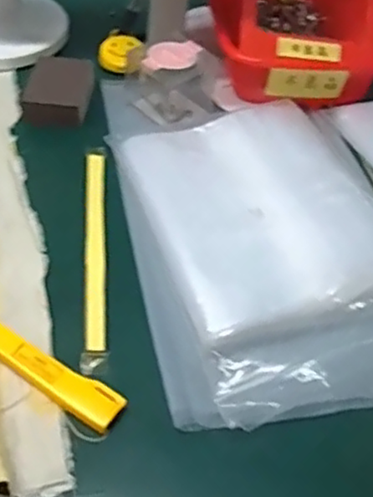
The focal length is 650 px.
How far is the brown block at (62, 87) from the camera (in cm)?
55.8
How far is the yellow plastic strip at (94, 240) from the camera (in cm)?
45.1
